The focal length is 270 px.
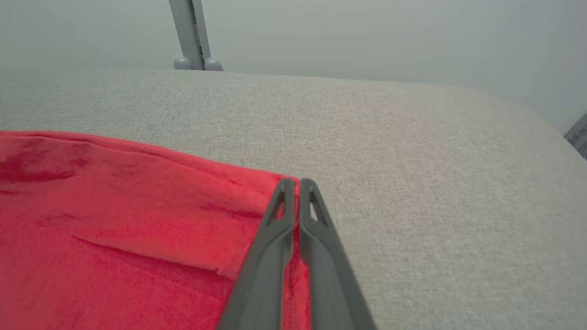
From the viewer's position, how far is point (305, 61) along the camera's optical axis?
0.612 metres

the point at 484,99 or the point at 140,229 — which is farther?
the point at 484,99

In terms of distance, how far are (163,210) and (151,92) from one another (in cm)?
18.5

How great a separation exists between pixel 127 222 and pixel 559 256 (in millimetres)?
301

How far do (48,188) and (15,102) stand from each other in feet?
0.584

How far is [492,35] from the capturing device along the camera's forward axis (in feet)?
1.769

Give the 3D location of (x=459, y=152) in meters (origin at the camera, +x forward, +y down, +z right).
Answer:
(0.251, -0.013, 0.161)

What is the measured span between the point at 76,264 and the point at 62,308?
24 millimetres

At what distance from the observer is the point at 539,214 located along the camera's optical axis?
20.6 centimetres

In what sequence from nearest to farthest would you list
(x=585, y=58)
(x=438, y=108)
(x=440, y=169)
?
(x=440, y=169)
(x=438, y=108)
(x=585, y=58)

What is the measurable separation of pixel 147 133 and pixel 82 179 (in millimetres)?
78

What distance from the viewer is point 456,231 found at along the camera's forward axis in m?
0.189

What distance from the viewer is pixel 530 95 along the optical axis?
0.625 metres

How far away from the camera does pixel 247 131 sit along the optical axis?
250 mm

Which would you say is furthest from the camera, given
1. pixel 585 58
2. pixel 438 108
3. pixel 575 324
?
pixel 585 58

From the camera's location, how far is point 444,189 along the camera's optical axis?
216 mm

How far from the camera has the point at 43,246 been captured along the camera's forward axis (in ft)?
0.510

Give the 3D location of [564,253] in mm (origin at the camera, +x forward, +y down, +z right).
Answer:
(183, 67, 203)

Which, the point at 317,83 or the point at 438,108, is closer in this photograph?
the point at 438,108

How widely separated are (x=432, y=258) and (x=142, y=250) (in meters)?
0.183

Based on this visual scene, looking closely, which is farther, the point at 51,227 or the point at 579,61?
the point at 579,61

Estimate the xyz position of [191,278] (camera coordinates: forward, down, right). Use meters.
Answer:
(0.147, 0.064, -0.057)

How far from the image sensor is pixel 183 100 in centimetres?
28.4
